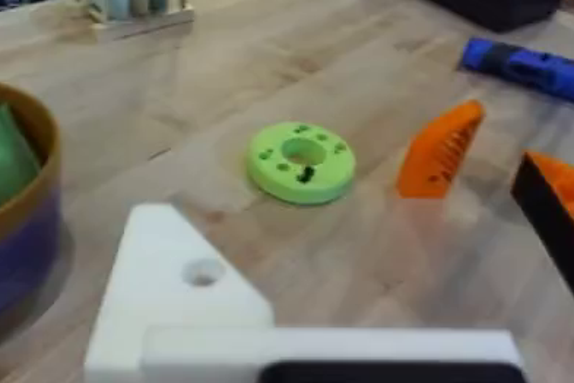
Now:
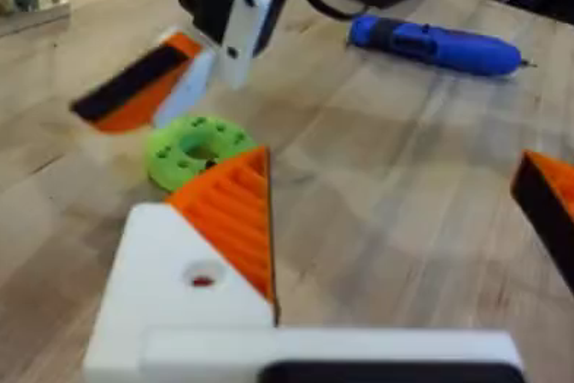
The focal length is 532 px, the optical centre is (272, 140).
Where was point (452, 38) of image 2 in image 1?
[573, 69]
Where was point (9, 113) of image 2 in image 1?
[132, 104]
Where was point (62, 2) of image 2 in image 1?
[187, 8]
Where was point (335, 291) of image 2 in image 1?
[418, 310]
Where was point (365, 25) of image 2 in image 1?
[479, 49]
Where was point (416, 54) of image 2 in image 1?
[533, 83]
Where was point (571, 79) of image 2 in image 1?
out of view
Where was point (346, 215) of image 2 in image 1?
[438, 237]
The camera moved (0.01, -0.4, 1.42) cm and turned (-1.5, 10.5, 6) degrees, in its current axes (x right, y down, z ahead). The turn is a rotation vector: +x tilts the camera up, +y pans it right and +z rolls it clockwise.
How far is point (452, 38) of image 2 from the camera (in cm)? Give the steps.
Match in image 1: (573, 69)
Lens distortion: small
With the camera's turn undone = (573, 69) rotated by (1.5, -10.5, -6) degrees = (448, 37)
Disparity in x = 448 - 452 = -4 px, too small to triangulate
Depth by eye ≈ 62.9 cm
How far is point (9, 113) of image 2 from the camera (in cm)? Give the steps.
Match in image 1: (132, 104)
Lens distortion: small
With the camera's turn undone = (132, 104) rotated by (1.5, -10.5, -6) degrees = (17, 108)
Disparity in x = 17 - 9 = 8 px, too small to triangulate
Depth by eye ≈ 44.9 cm
